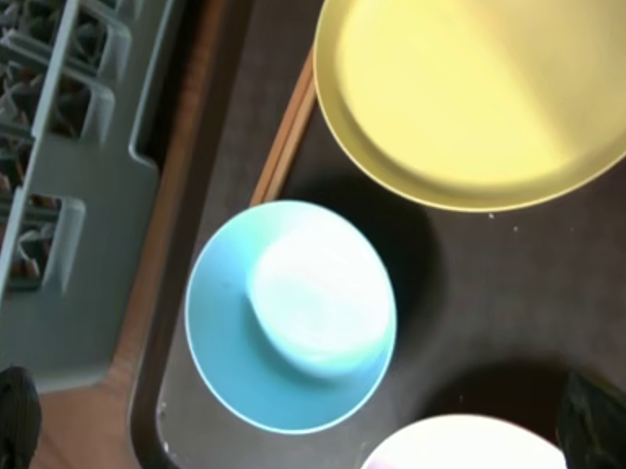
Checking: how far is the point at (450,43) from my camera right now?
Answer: It's about 29.6cm away.
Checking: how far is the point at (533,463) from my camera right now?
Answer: It's about 24.1cm away.
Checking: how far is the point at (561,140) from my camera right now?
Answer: It's about 27.2cm away.
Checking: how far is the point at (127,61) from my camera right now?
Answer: It's about 31.9cm away.
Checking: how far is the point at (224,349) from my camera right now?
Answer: It's about 30.7cm away.
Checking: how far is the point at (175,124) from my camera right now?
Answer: It's about 36.5cm away.
